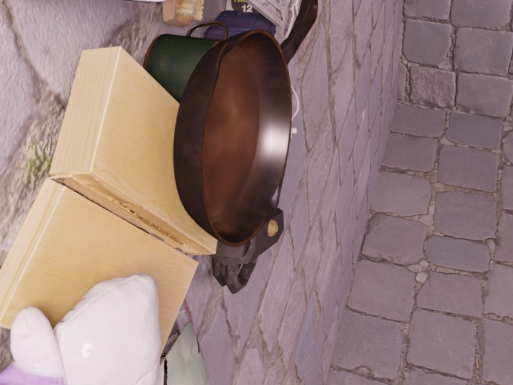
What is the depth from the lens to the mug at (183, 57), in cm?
76.0
